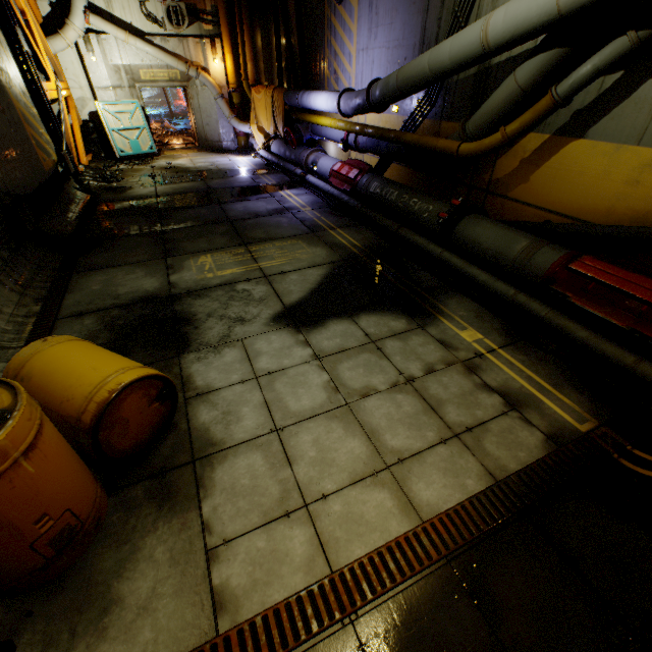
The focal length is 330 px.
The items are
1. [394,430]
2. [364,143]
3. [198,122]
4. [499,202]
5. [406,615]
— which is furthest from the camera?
[198,122]

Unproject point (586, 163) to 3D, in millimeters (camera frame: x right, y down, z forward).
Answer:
(3780, -2360, 4734)

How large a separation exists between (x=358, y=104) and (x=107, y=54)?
38.0ft

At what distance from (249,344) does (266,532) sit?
219 centimetres

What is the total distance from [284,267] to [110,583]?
4.60 m

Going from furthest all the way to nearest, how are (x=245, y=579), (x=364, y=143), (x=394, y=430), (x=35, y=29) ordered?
(x=35, y=29) > (x=364, y=143) > (x=394, y=430) > (x=245, y=579)

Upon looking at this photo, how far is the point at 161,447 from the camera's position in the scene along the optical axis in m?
2.94

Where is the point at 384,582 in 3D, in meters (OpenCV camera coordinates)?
(0.38, 1.67, 2.13)

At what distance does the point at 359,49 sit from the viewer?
8820 millimetres

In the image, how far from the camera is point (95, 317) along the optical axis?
4574mm

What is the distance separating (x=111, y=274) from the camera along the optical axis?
5590 millimetres

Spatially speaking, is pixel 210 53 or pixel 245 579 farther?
pixel 210 53

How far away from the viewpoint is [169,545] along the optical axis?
2.32 metres

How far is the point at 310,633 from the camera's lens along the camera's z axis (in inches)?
76.2

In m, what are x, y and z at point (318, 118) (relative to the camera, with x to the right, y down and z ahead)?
(-0.23, -6.16, 9.68)

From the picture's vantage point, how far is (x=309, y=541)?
234 centimetres

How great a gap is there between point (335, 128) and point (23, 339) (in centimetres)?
845

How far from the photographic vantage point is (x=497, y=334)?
4230 millimetres

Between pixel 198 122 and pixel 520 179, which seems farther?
pixel 198 122

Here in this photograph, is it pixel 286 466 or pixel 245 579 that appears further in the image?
pixel 286 466

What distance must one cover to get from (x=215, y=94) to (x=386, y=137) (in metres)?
11.0

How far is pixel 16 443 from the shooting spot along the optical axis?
1743 mm

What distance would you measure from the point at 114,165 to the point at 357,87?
379 inches
